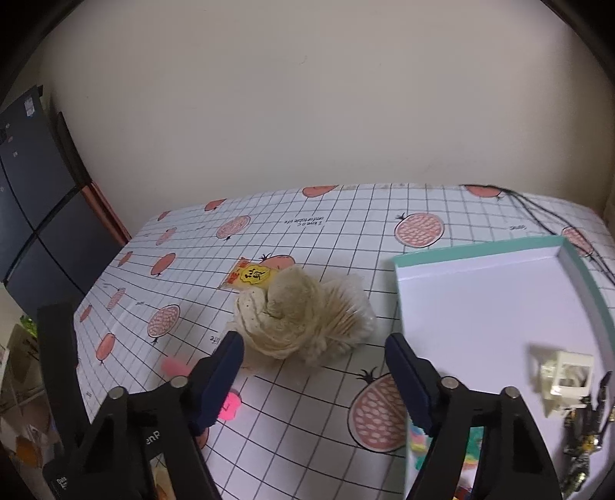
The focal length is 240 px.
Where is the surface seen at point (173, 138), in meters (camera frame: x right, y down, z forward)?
(-0.409, -0.392, 0.531)

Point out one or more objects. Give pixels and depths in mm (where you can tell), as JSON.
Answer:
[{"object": "box", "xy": [480, 308], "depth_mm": 173}, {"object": "packet", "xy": [250, 277], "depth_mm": 263}, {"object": "roller", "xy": [175, 365]}, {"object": "scrunchie", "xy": [300, 319], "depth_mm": 178}]

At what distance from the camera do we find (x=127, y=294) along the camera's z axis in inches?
15.70

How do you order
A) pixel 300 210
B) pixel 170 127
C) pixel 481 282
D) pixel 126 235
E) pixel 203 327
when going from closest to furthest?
pixel 481 282, pixel 203 327, pixel 300 210, pixel 170 127, pixel 126 235

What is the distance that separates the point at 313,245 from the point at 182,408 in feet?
0.86

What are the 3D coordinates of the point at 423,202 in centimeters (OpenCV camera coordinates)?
(16.2, -10.0, 30.5)

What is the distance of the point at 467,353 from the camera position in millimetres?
153

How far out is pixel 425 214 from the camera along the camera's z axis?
0.29 m

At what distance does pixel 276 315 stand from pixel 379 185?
290mm

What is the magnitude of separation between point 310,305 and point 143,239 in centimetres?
68.0

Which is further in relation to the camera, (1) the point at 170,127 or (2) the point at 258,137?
(1) the point at 170,127

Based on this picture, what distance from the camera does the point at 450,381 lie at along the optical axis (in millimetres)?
69

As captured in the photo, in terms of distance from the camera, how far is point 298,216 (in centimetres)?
37.4

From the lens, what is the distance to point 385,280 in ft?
0.77

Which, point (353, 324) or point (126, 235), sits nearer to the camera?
point (353, 324)

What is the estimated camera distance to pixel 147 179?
2.409 ft

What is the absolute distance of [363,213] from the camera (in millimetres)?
328

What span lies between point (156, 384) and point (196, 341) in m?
0.08
